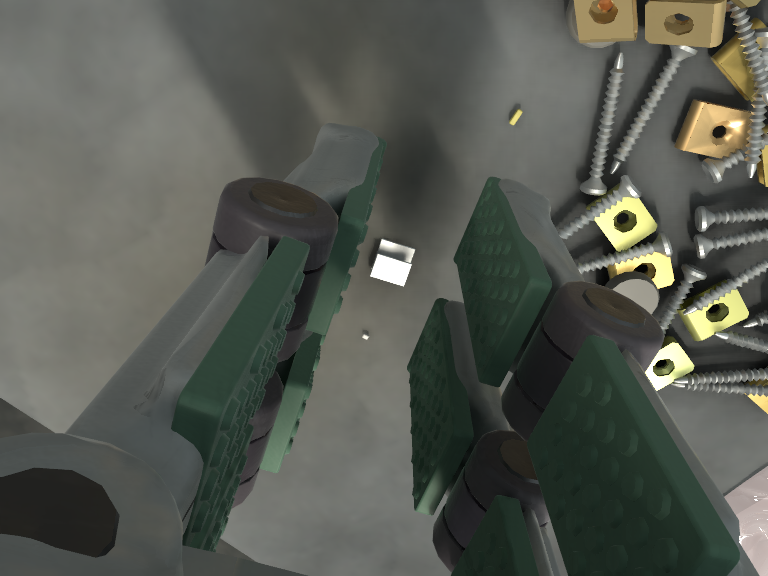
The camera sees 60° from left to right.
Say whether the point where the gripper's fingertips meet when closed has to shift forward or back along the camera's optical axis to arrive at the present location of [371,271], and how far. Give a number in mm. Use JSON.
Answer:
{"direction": "forward", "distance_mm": 46}

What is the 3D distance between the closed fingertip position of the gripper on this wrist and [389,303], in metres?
0.055

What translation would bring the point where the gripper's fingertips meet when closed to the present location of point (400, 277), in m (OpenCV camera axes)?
(0.002, -0.005, 0.047)

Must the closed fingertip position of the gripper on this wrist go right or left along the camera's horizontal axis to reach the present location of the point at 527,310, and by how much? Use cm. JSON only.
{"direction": "right", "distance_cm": 1.9}

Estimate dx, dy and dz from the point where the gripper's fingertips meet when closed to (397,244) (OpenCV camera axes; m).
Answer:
(0.001, -0.014, 0.046)

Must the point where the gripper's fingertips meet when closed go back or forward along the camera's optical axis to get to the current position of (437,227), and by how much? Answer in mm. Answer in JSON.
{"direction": "forward", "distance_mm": 45}

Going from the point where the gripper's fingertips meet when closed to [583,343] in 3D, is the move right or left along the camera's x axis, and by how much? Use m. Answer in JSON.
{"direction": "right", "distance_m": 0.024}

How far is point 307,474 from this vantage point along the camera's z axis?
215 mm

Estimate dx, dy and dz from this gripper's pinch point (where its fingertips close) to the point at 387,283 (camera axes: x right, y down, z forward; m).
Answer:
(-0.001, -0.004, 0.053)

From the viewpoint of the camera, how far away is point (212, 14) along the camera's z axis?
0.153 m

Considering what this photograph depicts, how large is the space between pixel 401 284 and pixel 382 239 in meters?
0.013

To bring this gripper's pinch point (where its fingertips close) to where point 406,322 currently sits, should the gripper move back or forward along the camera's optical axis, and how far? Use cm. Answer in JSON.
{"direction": "forward", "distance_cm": 5.8}

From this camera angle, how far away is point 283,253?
0.076m

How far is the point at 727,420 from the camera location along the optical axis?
199 millimetres

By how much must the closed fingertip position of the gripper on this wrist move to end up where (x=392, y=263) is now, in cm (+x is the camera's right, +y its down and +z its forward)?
(0.0, -0.9, 4.5)

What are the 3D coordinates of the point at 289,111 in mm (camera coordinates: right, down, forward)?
(-23, -43, 162)

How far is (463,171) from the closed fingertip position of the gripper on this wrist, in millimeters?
53

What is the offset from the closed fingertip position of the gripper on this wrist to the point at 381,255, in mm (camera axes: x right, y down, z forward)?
(-3, -11, 44)
